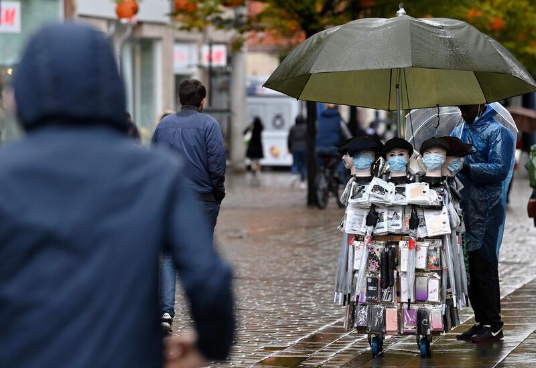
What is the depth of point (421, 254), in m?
13.98
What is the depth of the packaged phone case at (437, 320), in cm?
1389.8
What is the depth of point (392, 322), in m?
14.05
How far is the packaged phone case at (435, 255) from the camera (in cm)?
1400.8
